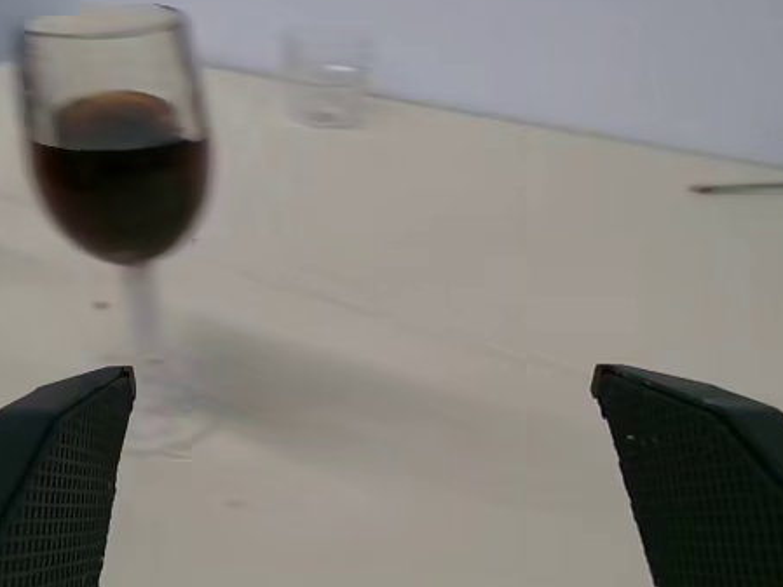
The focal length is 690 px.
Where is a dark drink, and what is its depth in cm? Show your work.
Pixel: (147, 209)
Edges: (58, 110), (183, 234)
Apparent span = √((183 − 58)² + (234 − 110)²) = 176 px
Real span ≈ 5.9 cm
Distance = focal length × real span ÷ apparent span = 690 × 5.9 ÷ 176 = 23.1 cm
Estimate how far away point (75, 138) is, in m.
0.224
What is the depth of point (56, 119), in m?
0.226
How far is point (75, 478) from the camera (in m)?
0.079
